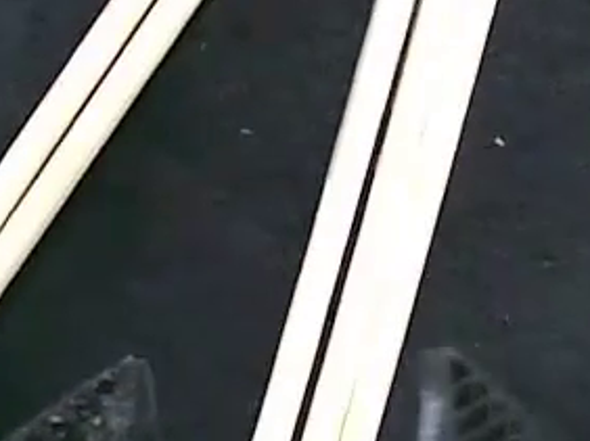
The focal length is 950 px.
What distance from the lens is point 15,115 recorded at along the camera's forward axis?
0.165m

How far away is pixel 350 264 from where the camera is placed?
0.166 metres

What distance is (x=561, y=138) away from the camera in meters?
0.168

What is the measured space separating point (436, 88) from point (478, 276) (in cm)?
3.3

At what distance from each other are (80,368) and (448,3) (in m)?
0.090

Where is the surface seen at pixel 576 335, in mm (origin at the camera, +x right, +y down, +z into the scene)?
(48, 20, 166)

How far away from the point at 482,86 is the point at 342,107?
0.024 meters

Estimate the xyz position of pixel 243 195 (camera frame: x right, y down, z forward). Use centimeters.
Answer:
(-0.9, -0.4, 16.6)

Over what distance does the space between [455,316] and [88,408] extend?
0.234 feet

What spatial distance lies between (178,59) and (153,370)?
5.5 centimetres

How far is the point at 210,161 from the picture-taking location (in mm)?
166

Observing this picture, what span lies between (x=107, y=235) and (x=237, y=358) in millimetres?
31

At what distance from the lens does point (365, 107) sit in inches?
6.58

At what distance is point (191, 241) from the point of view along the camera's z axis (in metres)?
0.165

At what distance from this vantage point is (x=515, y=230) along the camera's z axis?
16.7 cm

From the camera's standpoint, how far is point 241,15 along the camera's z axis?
167 mm

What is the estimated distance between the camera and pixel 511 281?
0.546ft

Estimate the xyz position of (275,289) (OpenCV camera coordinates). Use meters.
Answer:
(-0.003, 0.012, 0.165)
